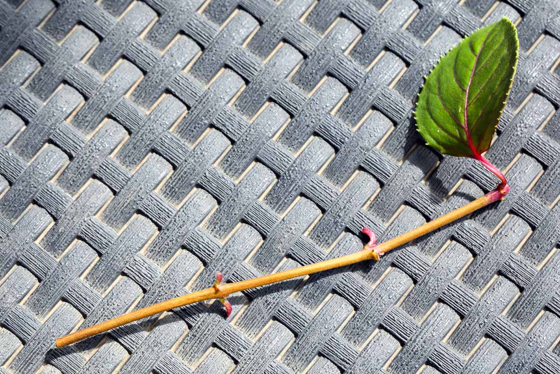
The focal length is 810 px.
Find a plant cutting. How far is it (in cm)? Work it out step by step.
Position in the image: (442, 129)
Edge pixels: (56, 344), (516, 61)
Apparent span = √((516 - 56)² + (344 - 61)²) = 540 px
Actual span ≈ 13.0 cm
Distance = focal length × actual span / apparent span = 810 × 13.0 / 540 = 19.5 cm
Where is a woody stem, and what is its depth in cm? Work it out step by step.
Position in the image: (281, 276)
Edge pixels: (56, 343), (506, 191)
Apparent span = √((506 - 56)² + (343 - 191)²) = 475 px
Actual span ≈ 11.4 cm
Distance = focal length × actual span / apparent span = 810 × 11.4 / 475 = 19.4 cm
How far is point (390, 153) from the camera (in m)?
0.20
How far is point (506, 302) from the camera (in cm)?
20.2
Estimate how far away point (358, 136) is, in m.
0.20
